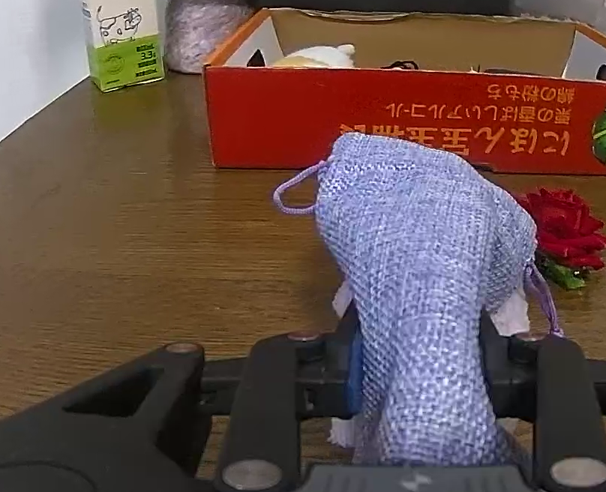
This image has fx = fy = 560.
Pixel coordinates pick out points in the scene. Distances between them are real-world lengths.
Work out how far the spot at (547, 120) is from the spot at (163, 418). That's roughly 327 millimetres.
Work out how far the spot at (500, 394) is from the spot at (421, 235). That's roughly 50 millimetres.
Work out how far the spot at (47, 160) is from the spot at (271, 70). That's roughly 205 millimetres.
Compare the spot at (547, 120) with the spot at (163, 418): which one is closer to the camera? I'd say the spot at (163, 418).
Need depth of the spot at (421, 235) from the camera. It's about 138 millimetres away.
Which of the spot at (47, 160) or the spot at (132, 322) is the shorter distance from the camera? The spot at (132, 322) is nearer the lens.
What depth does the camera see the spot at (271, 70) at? The spot at (271, 70) sits about 334 millimetres away.
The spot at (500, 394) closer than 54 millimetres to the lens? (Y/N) N.
